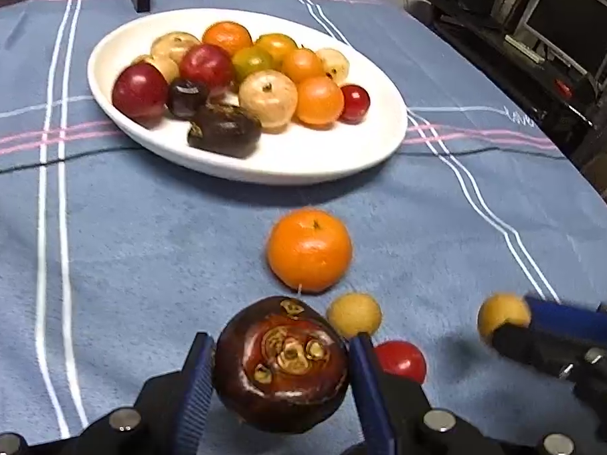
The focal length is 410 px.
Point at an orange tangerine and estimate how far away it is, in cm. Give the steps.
Location: (309, 251)
Edge pixels: (268, 236), (349, 265)
Apparent span = sqrt((349 - 268)^2 + (265 - 236)^2) = 86 px
Actual span: about 4.5 cm
Distance = focal length * actual span / apparent span = 410 * 4.5 / 86 = 21.5 cm
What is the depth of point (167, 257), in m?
0.216
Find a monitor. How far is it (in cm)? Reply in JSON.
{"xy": [582, 21], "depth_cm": 99.4}
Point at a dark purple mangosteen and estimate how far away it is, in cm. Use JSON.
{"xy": [281, 365], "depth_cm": 10.8}
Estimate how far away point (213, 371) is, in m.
0.113
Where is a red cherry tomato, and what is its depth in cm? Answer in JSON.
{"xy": [401, 360], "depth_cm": 16.9}
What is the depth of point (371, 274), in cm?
23.6
